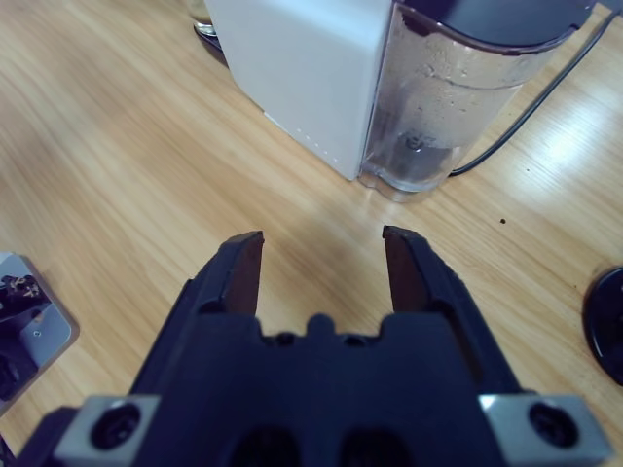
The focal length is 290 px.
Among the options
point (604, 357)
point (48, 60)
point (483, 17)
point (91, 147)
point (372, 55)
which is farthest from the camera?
point (48, 60)

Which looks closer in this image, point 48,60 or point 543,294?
point 543,294

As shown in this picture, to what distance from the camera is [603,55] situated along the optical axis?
0.325 metres

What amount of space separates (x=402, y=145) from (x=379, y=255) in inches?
3.98

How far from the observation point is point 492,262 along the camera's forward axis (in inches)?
10.39

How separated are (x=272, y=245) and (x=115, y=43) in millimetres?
330

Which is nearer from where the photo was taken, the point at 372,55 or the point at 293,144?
the point at 372,55

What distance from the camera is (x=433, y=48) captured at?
0.430 feet

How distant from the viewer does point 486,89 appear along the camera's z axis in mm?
139

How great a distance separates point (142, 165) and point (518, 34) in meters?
0.321

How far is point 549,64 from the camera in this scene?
0.321 m

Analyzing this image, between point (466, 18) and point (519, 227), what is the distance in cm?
21.1

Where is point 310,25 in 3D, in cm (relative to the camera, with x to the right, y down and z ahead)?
(-0.6, -12.9, 16.7)

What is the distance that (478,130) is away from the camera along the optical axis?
0.181 m

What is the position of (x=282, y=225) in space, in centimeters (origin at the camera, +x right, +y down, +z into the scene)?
(-3.5, -2.1, 27.7)

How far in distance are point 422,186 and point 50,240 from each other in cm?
35.7

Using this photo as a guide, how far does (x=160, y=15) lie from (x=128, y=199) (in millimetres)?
255

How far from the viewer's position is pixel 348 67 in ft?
0.556

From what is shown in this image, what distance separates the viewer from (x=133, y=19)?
0.355m

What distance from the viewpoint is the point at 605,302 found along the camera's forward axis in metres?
0.244

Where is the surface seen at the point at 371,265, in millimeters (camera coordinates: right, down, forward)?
(48, 16, 266)

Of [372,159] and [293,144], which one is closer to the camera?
[372,159]

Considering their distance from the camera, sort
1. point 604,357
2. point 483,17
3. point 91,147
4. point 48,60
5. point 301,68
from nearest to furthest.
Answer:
point 483,17 → point 301,68 → point 604,357 → point 91,147 → point 48,60
